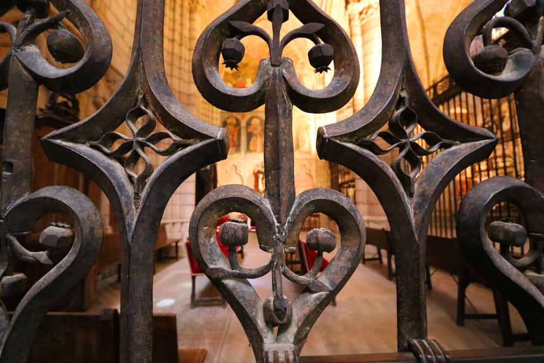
The actual distance between pixel (279, 108) and the wooden bench near (387, 245) is close to 248.1 centimetres.
The z-distance from the camera to pixel (279, 108) is 73.9 centimetres.
Pixel (505, 268) and pixel (418, 121) sit about 37.0 centimetres from each other.
When pixel (505, 268) and the wooden bench near (387, 245) are compared by distance to the camera, the closer is pixel (505, 268).
